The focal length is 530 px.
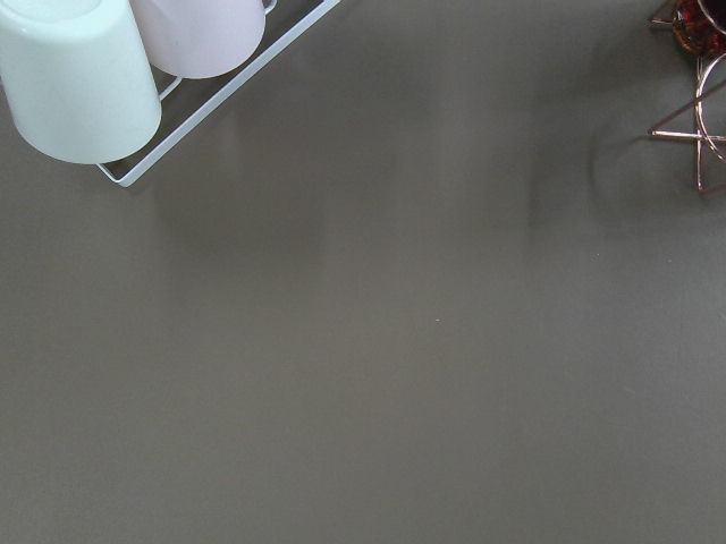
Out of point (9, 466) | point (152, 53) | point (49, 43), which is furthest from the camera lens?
point (9, 466)

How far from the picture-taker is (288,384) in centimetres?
36.9

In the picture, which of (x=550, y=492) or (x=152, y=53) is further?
(x=550, y=492)

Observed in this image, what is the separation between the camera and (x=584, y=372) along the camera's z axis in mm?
382

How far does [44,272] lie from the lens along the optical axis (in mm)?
364

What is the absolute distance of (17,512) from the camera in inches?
13.88

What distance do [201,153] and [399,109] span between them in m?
0.15

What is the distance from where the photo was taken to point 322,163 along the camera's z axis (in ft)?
1.25

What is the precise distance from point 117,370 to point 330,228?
0.18 metres

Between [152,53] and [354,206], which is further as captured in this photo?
[354,206]

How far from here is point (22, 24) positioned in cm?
21.6

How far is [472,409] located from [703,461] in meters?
0.18

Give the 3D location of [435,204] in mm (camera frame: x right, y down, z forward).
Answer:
(52, -51, 384)

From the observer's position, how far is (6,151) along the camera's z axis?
36.8 centimetres

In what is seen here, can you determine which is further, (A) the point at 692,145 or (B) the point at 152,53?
(A) the point at 692,145

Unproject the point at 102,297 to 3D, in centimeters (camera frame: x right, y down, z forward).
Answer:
(-18.1, 1.6, 36.6)

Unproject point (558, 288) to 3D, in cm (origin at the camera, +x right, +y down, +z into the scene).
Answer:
(14.2, 1.0, 38.6)

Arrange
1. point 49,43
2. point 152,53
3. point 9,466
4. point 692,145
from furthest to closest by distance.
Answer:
1. point 692,145
2. point 9,466
3. point 152,53
4. point 49,43

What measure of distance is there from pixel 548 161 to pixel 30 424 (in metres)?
0.41

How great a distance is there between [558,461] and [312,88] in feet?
1.06

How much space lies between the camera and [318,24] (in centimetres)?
38.9

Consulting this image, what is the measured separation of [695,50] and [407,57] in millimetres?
218

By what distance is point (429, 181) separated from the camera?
385mm
